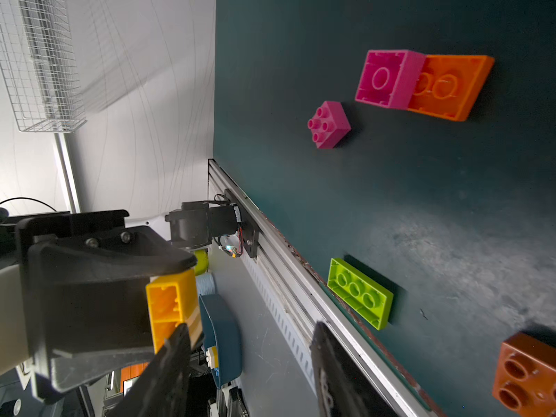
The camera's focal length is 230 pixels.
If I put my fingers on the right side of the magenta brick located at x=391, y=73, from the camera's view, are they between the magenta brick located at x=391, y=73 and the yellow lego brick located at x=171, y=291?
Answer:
no
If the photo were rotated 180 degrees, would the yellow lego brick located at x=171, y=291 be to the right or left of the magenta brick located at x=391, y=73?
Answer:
right
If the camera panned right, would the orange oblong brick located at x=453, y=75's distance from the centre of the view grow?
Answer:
no
